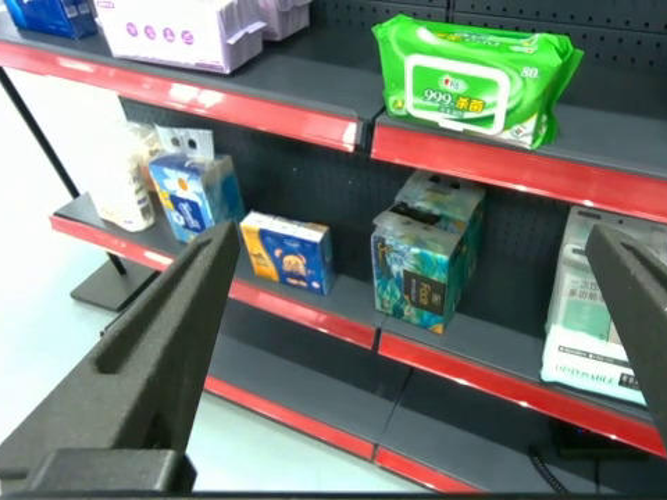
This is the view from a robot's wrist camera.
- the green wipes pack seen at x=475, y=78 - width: 106 millimeters.
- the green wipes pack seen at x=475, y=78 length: 187 millimeters.
